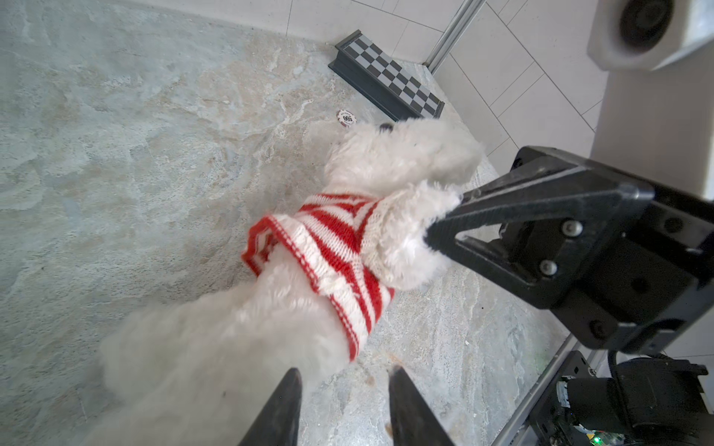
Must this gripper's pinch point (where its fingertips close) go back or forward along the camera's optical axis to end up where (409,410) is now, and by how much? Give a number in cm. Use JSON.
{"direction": "back", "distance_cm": 2.4}

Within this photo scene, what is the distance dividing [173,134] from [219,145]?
0.165 feet

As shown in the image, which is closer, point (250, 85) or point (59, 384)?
point (59, 384)

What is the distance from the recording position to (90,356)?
19.6 cm

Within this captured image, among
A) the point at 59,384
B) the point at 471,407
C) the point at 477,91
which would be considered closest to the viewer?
the point at 59,384

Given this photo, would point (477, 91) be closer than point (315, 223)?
No

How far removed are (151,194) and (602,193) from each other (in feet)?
1.160

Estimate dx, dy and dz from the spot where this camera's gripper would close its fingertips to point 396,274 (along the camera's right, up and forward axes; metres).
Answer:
(0.027, 0.033, 0.031)

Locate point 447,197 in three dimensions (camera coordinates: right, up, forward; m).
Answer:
(0.050, 0.018, 0.121)

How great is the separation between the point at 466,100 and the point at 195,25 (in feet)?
2.199

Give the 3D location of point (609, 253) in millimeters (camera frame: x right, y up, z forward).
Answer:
(124, -7, 116)

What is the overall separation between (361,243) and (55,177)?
308 mm

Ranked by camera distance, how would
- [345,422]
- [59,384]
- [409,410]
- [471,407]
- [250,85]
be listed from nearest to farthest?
[409,410] < [59,384] < [345,422] < [471,407] < [250,85]

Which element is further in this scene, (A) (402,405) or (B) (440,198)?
(B) (440,198)

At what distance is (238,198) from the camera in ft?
1.001

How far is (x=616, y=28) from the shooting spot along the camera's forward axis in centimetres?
10.0

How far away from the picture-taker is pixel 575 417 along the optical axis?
363 mm

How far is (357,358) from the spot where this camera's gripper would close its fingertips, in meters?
0.206

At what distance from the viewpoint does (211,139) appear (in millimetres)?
323

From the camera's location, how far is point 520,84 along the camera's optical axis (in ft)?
1.992

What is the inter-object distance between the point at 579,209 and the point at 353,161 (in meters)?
0.121

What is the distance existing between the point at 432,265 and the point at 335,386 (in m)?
0.195

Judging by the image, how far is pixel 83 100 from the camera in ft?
0.909

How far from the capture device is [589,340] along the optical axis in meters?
0.118

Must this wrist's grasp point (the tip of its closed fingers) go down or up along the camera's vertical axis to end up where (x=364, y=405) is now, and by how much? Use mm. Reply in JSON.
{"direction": "down", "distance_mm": 117}

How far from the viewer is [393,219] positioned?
12.2cm

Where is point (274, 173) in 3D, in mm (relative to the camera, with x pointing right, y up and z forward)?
(-97, 82, 343)
